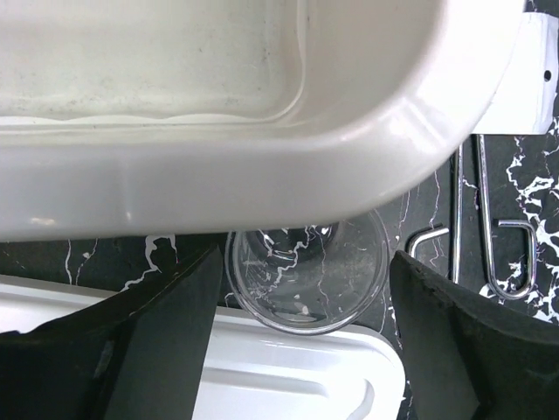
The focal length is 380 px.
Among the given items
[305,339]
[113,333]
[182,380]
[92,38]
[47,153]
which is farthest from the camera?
[305,339]

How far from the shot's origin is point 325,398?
0.21m

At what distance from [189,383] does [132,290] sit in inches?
1.36

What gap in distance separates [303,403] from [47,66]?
0.686 feet

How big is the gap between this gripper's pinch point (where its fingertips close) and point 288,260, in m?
0.05

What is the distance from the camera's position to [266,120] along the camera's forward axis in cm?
17.8

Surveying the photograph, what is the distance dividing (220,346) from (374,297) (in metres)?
0.09

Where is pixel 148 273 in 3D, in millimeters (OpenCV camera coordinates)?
(-68, 33, 201)

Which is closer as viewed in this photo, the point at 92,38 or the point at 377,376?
the point at 92,38

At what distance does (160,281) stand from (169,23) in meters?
0.12

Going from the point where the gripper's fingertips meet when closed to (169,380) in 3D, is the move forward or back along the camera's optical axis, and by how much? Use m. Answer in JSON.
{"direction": "back", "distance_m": 0.050}

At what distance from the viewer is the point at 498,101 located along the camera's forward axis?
0.605 feet

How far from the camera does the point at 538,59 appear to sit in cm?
18.4

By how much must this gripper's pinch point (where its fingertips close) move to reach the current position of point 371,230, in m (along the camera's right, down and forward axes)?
(0.040, -0.008, 0.050)

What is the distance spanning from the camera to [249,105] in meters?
0.18

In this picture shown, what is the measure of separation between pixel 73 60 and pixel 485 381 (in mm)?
198

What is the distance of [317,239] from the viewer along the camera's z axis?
7.88 inches

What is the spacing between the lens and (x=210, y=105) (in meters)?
0.18

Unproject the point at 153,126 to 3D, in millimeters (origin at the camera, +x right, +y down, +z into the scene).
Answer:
(-57, -38, 177)

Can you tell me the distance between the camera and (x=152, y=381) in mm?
88

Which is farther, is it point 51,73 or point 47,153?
point 51,73

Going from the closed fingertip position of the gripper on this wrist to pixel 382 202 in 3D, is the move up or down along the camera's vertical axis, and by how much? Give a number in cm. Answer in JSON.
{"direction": "up", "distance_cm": 2.0}

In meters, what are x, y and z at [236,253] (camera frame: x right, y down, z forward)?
(-0.022, 0.023, 0.199)

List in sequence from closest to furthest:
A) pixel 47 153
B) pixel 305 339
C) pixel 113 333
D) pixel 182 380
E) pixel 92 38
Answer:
pixel 47 153 < pixel 113 333 < pixel 182 380 < pixel 92 38 < pixel 305 339

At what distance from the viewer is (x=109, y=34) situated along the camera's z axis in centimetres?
17.6

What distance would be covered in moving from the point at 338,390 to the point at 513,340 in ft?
0.54

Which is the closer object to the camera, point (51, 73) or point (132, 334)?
point (132, 334)
